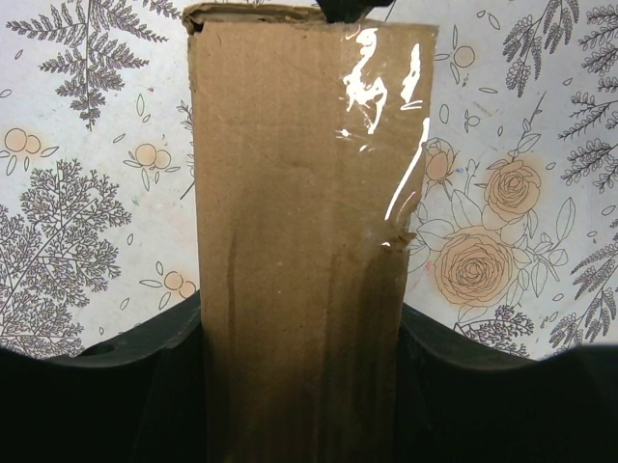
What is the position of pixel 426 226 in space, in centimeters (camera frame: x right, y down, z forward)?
(5.9, -0.4, 18.0)

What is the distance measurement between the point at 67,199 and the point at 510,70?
211 millimetres

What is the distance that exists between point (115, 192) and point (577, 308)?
0.766ft

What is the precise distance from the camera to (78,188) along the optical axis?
176mm

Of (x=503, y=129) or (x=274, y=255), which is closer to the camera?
(x=274, y=255)

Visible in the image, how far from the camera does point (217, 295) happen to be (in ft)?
0.285

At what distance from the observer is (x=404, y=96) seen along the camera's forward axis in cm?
7.8

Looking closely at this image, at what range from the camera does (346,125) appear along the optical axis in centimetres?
7.8

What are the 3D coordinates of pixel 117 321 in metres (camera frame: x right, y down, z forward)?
(-0.092, 0.043, 0.188)

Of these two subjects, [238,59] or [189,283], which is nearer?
[238,59]

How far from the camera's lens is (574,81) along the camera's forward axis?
0.168 metres

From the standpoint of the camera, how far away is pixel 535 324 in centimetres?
19.0

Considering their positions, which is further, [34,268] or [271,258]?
[34,268]

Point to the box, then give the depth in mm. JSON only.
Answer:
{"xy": [300, 241], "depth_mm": 82}

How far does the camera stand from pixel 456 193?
0.177 m

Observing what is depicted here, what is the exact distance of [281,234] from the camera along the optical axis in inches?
3.24

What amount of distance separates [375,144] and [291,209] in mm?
22

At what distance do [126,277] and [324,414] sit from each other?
0.434ft
